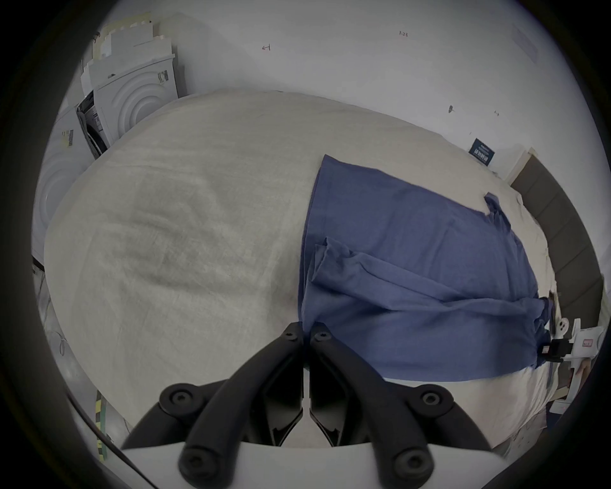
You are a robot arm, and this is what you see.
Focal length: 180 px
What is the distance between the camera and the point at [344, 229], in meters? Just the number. 0.226
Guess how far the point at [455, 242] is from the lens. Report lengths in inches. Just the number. 9.5
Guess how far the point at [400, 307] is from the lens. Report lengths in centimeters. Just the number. 17.5
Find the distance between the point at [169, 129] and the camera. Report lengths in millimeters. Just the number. 377
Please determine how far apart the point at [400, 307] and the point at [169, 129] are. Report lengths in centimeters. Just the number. 71.5
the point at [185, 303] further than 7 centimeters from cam Yes
